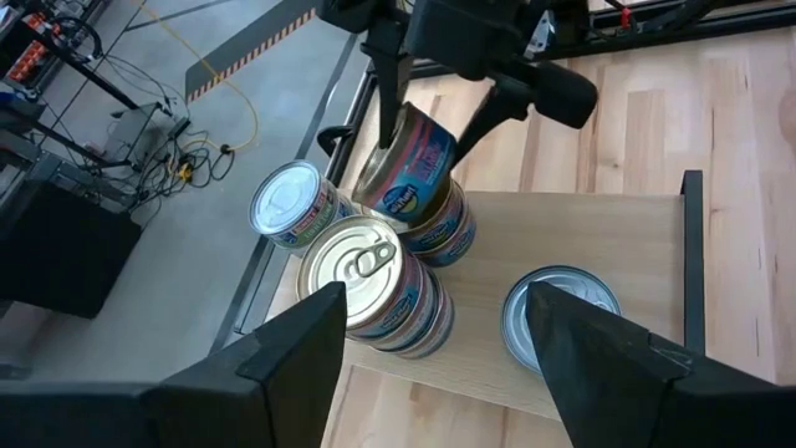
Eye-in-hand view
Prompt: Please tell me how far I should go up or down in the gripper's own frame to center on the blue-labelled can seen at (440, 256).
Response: Down 0.097 metres.

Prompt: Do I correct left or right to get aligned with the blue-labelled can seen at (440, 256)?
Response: Right.

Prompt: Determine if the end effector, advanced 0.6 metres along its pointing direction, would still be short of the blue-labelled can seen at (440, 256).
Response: Nope.

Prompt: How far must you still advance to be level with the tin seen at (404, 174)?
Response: 0.183 metres.

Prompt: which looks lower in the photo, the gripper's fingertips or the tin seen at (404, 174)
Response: The gripper's fingertips.

